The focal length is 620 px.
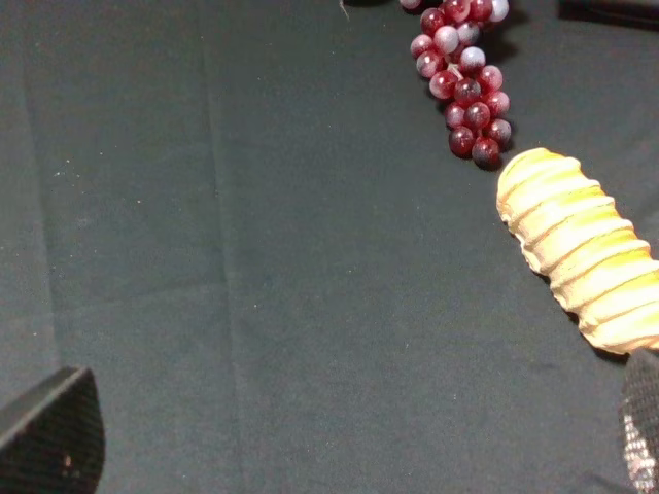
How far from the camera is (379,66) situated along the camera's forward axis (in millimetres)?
499

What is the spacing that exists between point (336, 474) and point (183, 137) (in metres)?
0.257

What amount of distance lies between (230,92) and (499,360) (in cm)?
27.7

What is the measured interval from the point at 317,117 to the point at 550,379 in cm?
24.3

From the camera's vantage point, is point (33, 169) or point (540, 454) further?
point (33, 169)

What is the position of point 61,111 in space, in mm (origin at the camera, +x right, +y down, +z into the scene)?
(-196, -97, 464)

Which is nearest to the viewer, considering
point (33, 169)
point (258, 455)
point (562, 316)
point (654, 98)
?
point (258, 455)

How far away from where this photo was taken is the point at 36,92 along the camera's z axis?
47.2 centimetres

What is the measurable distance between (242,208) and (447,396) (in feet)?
0.592

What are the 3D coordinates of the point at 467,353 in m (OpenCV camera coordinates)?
(0.083, 0.066, 0.375)

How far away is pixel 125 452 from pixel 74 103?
10.38 inches

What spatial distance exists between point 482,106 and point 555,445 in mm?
227

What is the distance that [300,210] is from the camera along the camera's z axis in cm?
42.5

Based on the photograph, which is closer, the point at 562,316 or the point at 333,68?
the point at 562,316

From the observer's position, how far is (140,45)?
503 millimetres

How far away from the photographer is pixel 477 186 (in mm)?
440

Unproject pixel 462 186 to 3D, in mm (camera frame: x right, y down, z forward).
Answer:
(94, -40, 439)

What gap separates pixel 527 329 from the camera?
0.384 m

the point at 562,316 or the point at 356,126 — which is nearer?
the point at 562,316

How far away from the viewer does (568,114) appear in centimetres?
47.7

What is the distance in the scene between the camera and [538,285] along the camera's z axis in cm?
40.0

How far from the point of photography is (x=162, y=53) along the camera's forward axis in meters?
0.499

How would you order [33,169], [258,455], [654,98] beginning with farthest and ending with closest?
[654,98]
[33,169]
[258,455]
